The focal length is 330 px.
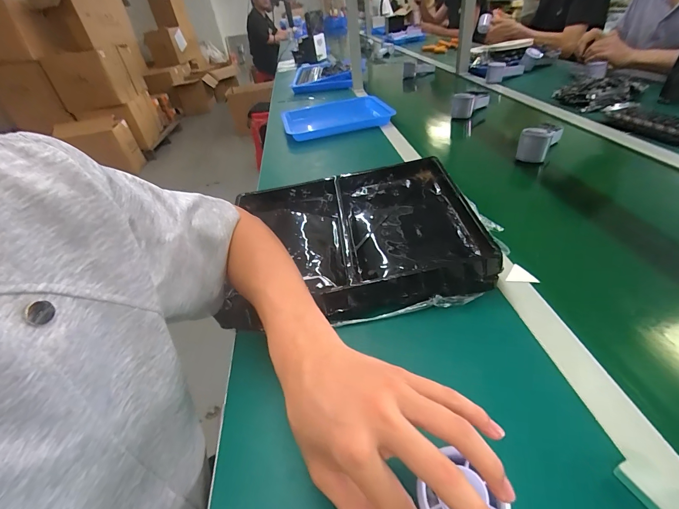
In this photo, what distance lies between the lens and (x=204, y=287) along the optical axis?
0.34 metres

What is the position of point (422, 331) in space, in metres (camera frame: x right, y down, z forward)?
(0.102, 0.095, 0.407)

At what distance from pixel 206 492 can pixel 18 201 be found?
0.957 feet

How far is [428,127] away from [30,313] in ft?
6.39

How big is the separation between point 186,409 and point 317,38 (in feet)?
7.95

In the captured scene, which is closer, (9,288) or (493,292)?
(9,288)

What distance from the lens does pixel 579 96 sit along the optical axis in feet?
3.00

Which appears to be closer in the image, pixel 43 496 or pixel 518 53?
pixel 43 496

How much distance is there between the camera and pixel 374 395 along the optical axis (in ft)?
0.69

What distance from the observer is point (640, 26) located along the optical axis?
1151mm

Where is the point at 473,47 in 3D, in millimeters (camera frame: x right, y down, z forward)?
(792, -1221, 1950)

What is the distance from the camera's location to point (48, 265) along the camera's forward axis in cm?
20.6

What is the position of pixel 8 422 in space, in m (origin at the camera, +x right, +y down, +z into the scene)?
(-0.172, 0.087, 0.172)

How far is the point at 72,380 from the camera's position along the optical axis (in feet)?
0.67

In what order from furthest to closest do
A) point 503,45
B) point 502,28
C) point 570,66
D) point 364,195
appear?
point 502,28 > point 503,45 > point 570,66 > point 364,195

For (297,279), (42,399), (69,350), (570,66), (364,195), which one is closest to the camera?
(42,399)

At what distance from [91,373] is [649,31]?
5.753 feet

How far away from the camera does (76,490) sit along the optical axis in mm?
207

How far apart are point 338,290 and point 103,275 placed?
242 millimetres

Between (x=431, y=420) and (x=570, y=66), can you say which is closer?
(x=431, y=420)

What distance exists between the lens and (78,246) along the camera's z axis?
22.4 cm

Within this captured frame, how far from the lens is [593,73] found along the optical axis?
3.348 ft

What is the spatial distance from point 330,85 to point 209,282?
139.7 centimetres
